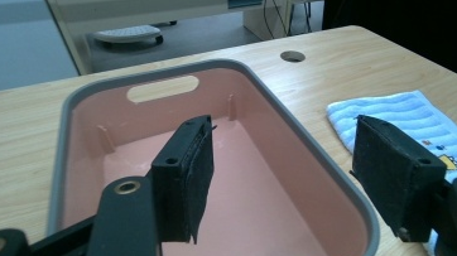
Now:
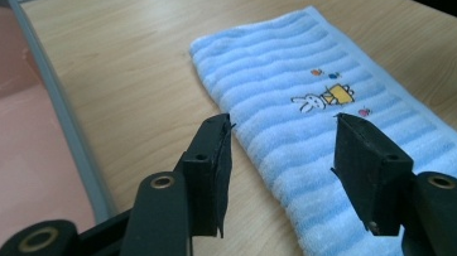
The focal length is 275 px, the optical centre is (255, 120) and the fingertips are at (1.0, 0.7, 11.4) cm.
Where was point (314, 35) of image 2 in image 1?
[422, 114]
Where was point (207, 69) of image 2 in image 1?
[344, 127]
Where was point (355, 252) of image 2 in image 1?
out of view
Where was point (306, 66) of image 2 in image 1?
[417, 136]
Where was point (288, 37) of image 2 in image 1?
[400, 111]
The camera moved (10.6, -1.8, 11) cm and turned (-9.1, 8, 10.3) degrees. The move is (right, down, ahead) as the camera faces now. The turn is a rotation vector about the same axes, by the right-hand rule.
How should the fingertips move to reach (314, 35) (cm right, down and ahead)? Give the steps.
In image 1: (422, 114)
Lens distortion: small
Corrected for the turn = (422, 114) rotated by (9.1, -8, -10.3) degrees = (369, 47)
Shift in x = 369 - 314 = 55 px
Pixels from centre = 369 - 255 = 114 px
Depth = (focal length * move right - pixels from centre * move ahead) / shift = (275 * 10.6 - 114 * 11) / 55 = (2915 - 1254) / 55 = 1661 / 55 = 30.2 cm
Right of the camera = (x - centre x) * depth / focal length = (314 - 255) * 30.2 / 275 = 6.5 cm
Down from the camera = (y - centre y) * depth / focal length = (35 - 120) * 30.2 / 275 = -9.3 cm
Offset = (right, down, depth) - fingertips = (6.5, -9.3, 30.2) - (1.0, 0.7, 11.4) = (5.5, -10.0, 18.8) cm
Between the fingers? no
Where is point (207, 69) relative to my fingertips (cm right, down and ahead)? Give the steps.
In image 1: (344, 127)
Lens distortion: small
Corrected for the turn = (344, 127) rotated by (9.1, -8, -10.3) degrees = (300, 71)
Shift in x = 300 - 207 = 93 px
Pixels from centre = 300 - 255 = 45 px
Depth = (focal length * move right - pixels from centre * move ahead) / shift = (275 * 10.6 - 45 * 11) / 93 = (2915 - 495) / 93 = 2420 / 93 = 26.0 cm
Right of the camera = (x - centre x) * depth / focal length = (207 - 255) * 26.0 / 275 = -4.5 cm
Down from the camera = (y - centre y) * depth / focal length = (69 - 120) * 26.0 / 275 = -4.8 cm
Offset = (right, down, depth) - fingertips = (-4.5, -4.8, 26.0) - (1.0, 0.7, 11.4) = (-5.5, -5.5, 14.6) cm
Between the fingers? no
